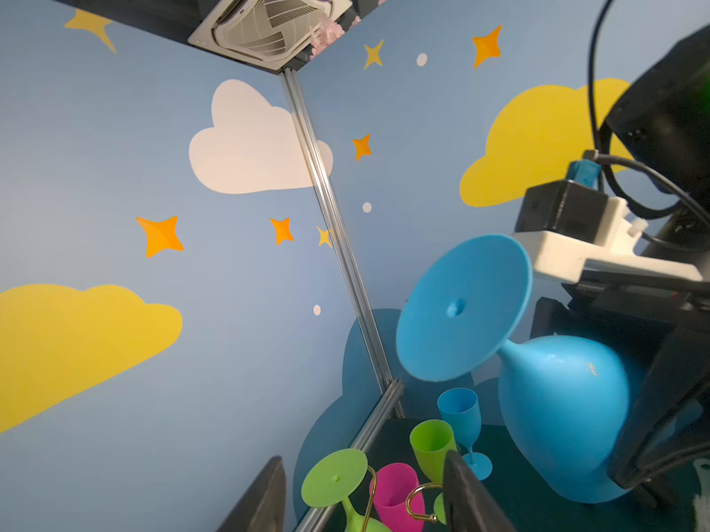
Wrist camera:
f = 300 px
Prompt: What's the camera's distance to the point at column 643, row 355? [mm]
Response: 168 mm.

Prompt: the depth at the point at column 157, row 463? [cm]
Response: 40.3 cm.

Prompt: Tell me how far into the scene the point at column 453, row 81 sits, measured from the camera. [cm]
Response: 61.2 cm.

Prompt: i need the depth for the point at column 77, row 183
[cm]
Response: 39.7 cm.

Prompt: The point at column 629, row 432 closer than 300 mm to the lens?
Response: Yes.

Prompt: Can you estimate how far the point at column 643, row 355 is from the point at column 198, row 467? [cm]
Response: 54.9 cm.

